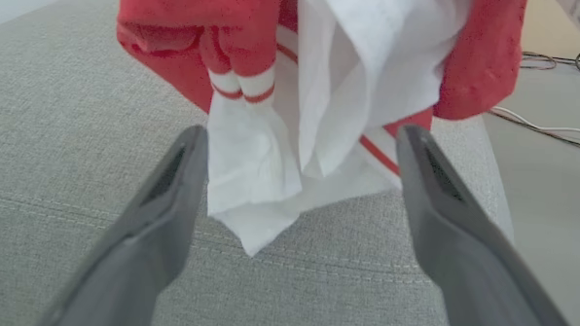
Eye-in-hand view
### I'd like to know which is nearer the camera: the surface at (114, 60) or the surface at (165, 318).
surface at (165, 318)

### How far from the camera would you say the surface at (32, 146) is? Give it in centimetres. Number only.
32.1

### Where along the depth axis is the surface at (34, 42), counting from the camera? Give it in centimetres. Number only.
42.4

### Let me know the depth of the surface at (40, 30). Give it in centimetres. Number only.
45.0

### What's the depth of the surface at (150, 149) in this frame? Give it in centimetres. Number only.
32.2

### Estimate how far from the lens the surface at (237, 290) is. Give it in centimetres. Number only.
28.3

### Tell me how far it is between the surface at (34, 42) and the surface at (150, 149). Give it in centimetres. Number only.
19.8

